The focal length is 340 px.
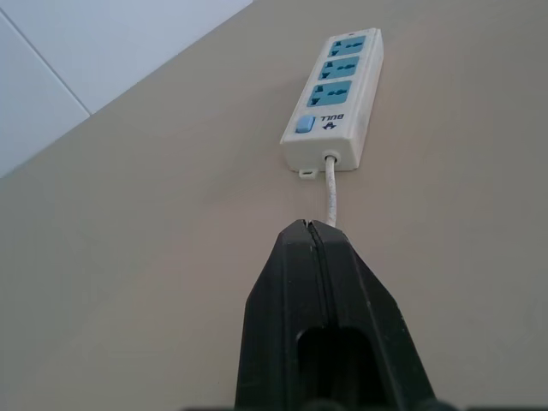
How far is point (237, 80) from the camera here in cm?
44.3

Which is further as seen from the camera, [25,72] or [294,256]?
[25,72]

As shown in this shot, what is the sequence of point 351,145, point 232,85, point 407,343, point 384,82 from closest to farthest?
point 407,343, point 351,145, point 384,82, point 232,85

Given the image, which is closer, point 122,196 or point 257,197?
point 257,197

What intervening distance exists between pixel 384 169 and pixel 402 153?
2.1cm

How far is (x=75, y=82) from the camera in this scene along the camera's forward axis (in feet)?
1.682

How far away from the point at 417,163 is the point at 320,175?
0.073 m

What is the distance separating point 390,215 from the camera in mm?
227

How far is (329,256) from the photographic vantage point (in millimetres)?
72

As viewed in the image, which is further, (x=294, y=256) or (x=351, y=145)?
(x=351, y=145)

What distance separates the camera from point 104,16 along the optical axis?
50.6 centimetres

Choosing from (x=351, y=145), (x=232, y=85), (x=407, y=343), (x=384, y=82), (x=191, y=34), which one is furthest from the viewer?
(x=191, y=34)

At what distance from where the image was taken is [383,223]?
22.4cm

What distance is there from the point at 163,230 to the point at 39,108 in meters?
0.360

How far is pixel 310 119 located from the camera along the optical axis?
255 millimetres

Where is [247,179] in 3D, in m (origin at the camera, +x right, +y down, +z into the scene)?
(-0.023, -0.024, 0.302)

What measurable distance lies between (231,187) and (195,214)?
39mm

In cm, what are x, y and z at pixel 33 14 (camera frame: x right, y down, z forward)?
(-32.8, -26.3, 45.5)

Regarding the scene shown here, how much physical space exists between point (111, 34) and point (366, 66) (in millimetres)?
434

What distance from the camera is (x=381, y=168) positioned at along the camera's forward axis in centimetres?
25.9

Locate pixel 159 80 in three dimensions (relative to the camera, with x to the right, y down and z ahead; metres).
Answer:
(-0.189, -0.208, 0.553)

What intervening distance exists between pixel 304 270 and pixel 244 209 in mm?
214

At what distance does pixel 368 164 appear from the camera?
10.45 inches
